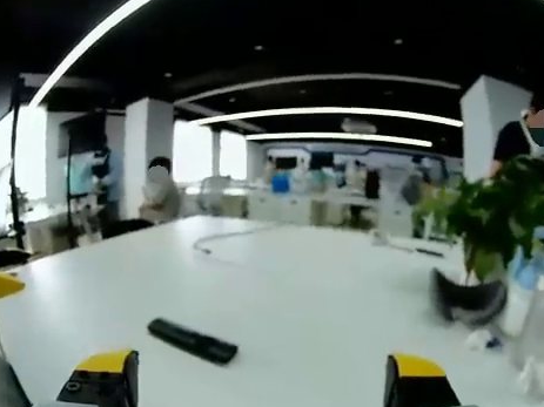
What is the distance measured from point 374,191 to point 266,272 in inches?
117.72

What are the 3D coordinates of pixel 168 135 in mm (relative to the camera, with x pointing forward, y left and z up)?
(3777, 1681, 1171)

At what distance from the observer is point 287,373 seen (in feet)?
0.834

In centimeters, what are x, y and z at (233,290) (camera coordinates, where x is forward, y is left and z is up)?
(48.7, 8.0, -17.9)

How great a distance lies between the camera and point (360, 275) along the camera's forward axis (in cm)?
58.3

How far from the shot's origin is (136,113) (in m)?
3.397

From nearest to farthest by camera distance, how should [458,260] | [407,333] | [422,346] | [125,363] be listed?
[125,363] < [422,346] < [407,333] < [458,260]

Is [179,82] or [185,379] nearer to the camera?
[185,379]

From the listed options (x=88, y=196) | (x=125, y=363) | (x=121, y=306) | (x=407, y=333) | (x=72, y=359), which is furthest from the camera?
(x=88, y=196)

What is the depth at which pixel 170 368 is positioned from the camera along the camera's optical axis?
24.3 centimetres

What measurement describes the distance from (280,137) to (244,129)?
761 mm

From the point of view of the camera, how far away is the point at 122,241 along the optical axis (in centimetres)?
82.1

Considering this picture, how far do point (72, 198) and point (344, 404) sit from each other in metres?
2.282

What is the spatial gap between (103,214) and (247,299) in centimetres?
231.5

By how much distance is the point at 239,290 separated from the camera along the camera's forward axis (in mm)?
488

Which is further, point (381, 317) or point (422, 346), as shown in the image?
point (381, 317)

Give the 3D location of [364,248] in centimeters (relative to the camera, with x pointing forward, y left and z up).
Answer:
(82.4, -32.8, -15.0)

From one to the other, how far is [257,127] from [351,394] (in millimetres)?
5226

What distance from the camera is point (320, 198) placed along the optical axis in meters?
2.813

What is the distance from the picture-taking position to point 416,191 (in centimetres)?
280.0

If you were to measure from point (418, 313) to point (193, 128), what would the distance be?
16.355 feet

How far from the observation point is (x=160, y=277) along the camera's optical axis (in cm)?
52.3

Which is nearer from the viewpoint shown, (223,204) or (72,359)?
(72,359)
